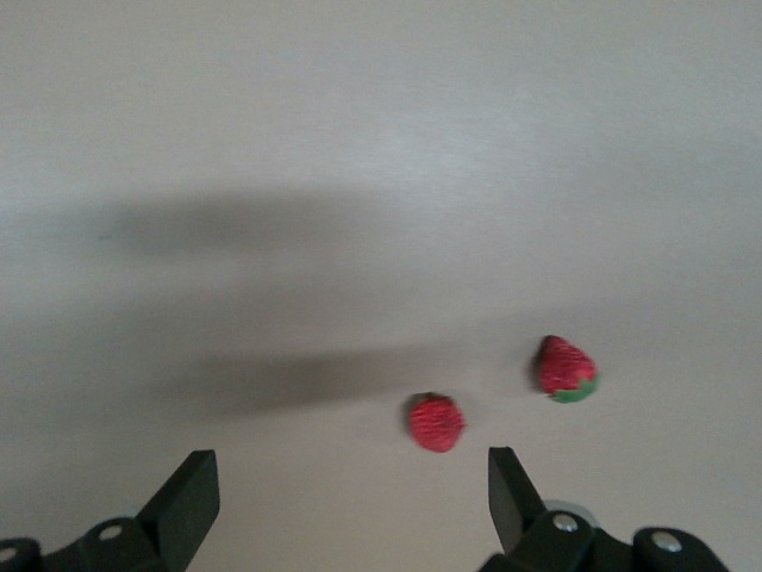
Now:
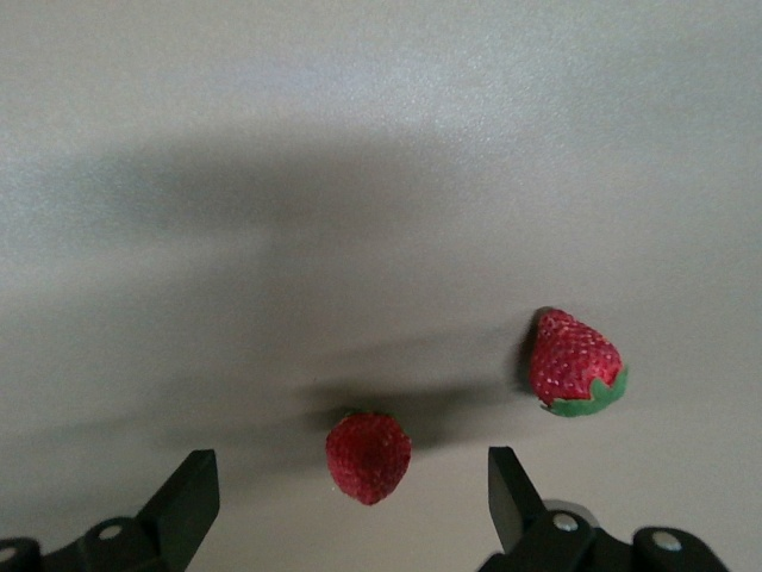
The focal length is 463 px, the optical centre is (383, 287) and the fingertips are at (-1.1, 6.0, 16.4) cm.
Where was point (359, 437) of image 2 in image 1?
[437, 410]
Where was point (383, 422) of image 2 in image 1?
[449, 402]
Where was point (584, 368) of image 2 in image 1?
[574, 371]
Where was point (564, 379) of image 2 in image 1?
[561, 378]
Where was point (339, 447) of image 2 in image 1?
[423, 416]
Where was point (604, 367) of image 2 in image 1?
[587, 371]
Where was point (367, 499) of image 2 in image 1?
[440, 448]
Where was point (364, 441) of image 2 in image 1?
[440, 413]
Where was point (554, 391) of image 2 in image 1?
[555, 384]
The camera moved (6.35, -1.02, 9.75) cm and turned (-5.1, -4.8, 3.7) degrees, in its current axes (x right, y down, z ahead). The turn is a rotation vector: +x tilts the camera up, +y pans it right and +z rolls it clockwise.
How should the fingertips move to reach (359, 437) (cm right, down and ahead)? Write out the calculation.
Same point in image 1: (437, 410)
Lens distortion: small
With the camera's turn undone = (437, 410) rotated by (5.1, 4.8, -3.7) degrees = (482, 363)
Disparity in x = 482 - 359 = 123 px
Pixels from centre = 482 - 383 = 99 px
Depth = (focal length * move right - pixels from centre * move ahead) / disparity = (463 * 6.35 - 99 * 9.75) / 123 = (2940.05 - 965.25) / 123 = 1974.8 / 123 = 16.1 cm
Right of the camera = (x - centre x) * depth / focal length = (359 - 383) * 16.1 / 463 = -0.8 cm
Down from the camera = (y - centre y) * depth / focal length = (437 - 287) * 16.1 / 463 = 5.2 cm
Offset = (right, down, depth) - fingertips = (-0.8, 5.2, 16.1) - (-1.1, 6.0, 16.4) = (0.3, -0.8, -0.3) cm
Is that point where the fingertips would close? yes
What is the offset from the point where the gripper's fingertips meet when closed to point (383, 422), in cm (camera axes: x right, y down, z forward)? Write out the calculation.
Same point in image 1: (449, 402)
Lens distortion: small
With the camera's turn undone = (449, 402) rotated by (5.1, 4.8, -3.7) degrees = (494, 355)
Disparity in x = 494 - 383 = 111 px
Pixels from centre = 494 - 383 = 111 px
Depth = (focal length * move right - pixels from centre * move ahead) / disparity = (463 * 6.35 - 111 * 9.75) / 111 = (2940.05 - 1082.25) / 111 = 1857.8 / 111 = 16.7 cm
Right of the camera = (x - centre x) * depth / focal length = (383 - 383) * 16.7 / 463 = 0.0 cm
Down from the camera = (y - centre y) * depth / focal length = (422 - 287) * 16.7 / 463 = 4.9 cm
Offset = (right, down, depth) - fingertips = (0.0, 4.9, 16.7) - (-1.1, 6.0, 16.4) = (1.1, -1.1, 0.3) cm
Is that point where the fingertips would close? maybe
